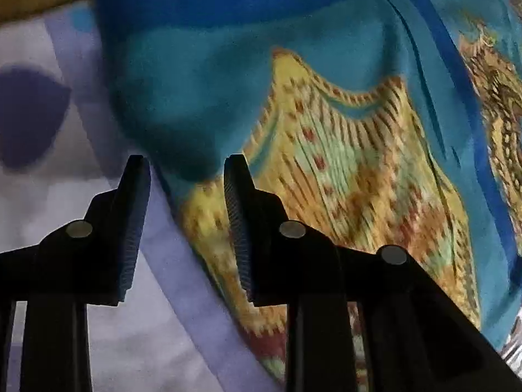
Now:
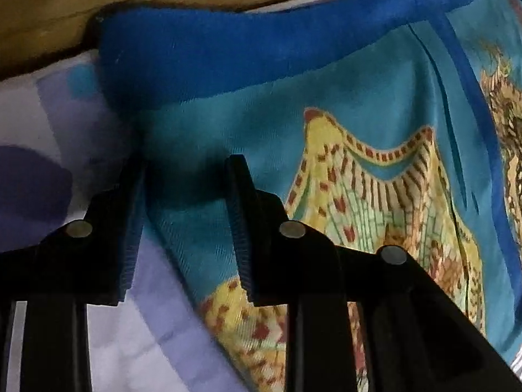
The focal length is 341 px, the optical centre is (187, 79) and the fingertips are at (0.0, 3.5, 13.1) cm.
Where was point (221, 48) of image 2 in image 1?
out of view
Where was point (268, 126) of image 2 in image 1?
[236, 60]
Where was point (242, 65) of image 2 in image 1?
[215, 9]
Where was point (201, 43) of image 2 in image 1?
out of view
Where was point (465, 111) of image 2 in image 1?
[440, 68]
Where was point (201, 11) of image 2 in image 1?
out of view
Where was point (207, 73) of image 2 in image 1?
[185, 14]
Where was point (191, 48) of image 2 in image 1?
out of view
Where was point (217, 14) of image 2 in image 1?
out of view
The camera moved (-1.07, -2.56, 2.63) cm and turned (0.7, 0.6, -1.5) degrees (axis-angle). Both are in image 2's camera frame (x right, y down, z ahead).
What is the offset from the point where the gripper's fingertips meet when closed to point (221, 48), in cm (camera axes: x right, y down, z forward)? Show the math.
Match in image 1: out of view, so can't triangulate
Depth by eye ≈ 14.3 cm
Right of the camera = (x − centre x) × depth / focal length = (221 − 187) × 14.3 / 341 = 1.4 cm
Down from the camera = (y − centre y) × depth / focal length = (48 − 79) × 14.3 / 341 = -1.3 cm
Offset = (right, down, depth) − fingertips = (1.4, -1.3, 14.3) − (0.0, 3.5, 13.1) = (1.4, -4.8, 1.2) cm
Between the fingers? no
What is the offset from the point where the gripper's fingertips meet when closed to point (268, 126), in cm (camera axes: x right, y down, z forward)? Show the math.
Match in image 1: (236, 60)
Lens distortion: small
Corrected for the turn = (236, 60) rotated by (-0.7, -0.6, 1.5) degrees = (233, 65)
Disparity in y = 65 − 126 = -61 px
Pixels from centre = 65 − 79 = -14 px
Depth = (focal length × move down − pixels from centre × move ahead) / disparity = (341 × (-2.56) − (-14) × 2.63) / (-61) = (-872.96 − (-36.82)) / (-61) = -836.14 / (-61) = 13.7 cm
Right of the camera = (x − centre x) × depth / focal length = (268 − 187) × 13.7 / 341 = 3.3 cm
Down from the camera = (y − centre y) × depth / focal length = (126 − 79) × 13.7 / 341 = 1.9 cm
Offset = (right, down, depth) − fingertips = (3.3, 1.9, 13.7) − (0.0, 3.5, 13.1) = (3.3, -1.6, 0.6) cm
Between the fingers? maybe
